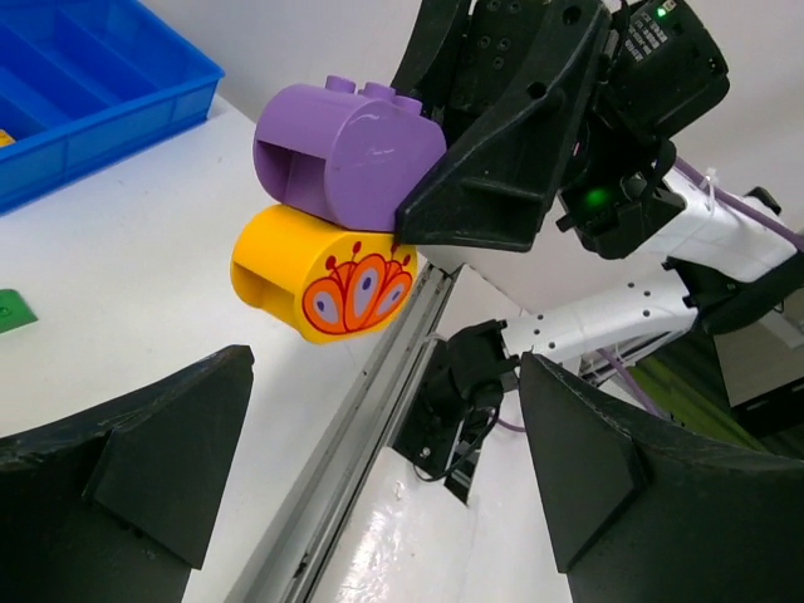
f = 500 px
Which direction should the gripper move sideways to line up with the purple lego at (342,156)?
left
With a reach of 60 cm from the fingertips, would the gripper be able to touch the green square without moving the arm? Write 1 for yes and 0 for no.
1
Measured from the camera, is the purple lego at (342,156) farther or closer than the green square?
closer
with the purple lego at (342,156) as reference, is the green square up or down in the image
down
